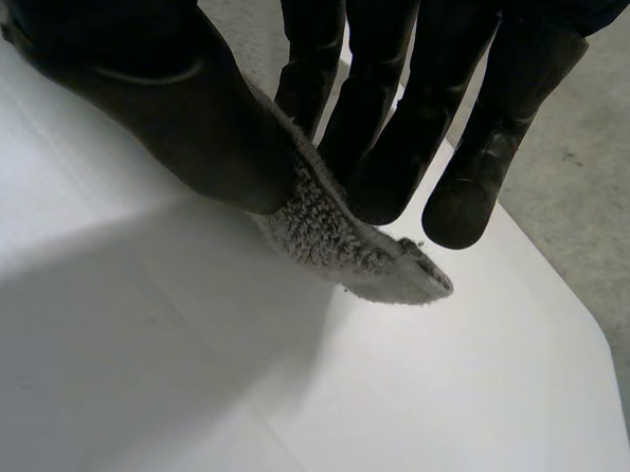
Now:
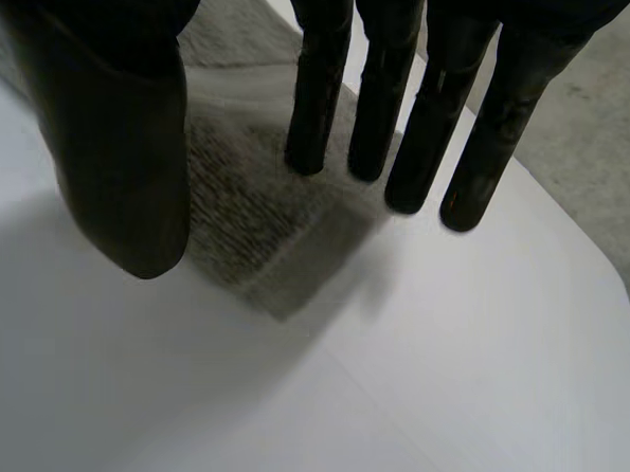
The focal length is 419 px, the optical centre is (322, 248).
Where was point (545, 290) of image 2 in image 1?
[524, 368]
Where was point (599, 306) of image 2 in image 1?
[580, 378]
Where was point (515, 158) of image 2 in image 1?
[506, 210]
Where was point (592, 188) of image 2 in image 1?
[582, 250]
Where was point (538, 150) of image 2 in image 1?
[530, 210]
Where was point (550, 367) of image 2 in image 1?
[520, 457]
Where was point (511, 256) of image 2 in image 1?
[492, 333]
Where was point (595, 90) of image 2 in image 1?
[588, 157]
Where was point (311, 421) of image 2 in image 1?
out of view
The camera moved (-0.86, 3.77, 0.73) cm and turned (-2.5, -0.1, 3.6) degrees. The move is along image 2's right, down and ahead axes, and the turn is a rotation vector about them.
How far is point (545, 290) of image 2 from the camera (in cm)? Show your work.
Same point in image 1: (524, 368)
Lens distortion: small
With the camera's turn undone = (524, 368) rotated by (2.5, 0.1, -3.6) degrees = (529, 336)
Parallax in y = 336 - 290 = 46 px
Pixels from centre = 336 - 248 = 88 px
Depth = (focal length * move down - pixels from centre * move ahead) / parallax = (419 * 3.77 - 88 * 0.73) / 46 = (1579.63 - 64.24) / 46 = 1515.39 / 46 = 32.9 cm
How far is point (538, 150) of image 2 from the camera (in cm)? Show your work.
Same point in image 1: (530, 210)
Lens distortion: small
With the camera's turn undone = (530, 210) rotated by (2.5, 0.1, -3.6) degrees = (529, 178)
Parallax in y = 178 - 150 = 28 px
Pixels from centre = 178 - 248 = -70 px
Depth = (focal length * move down - pixels from centre * move ahead) / parallax = (419 * 3.77 - (-70) * 0.73) / 28 = (1579.63 - (-51.1)) / 28 = 1630.73 / 28 = 58.2 cm
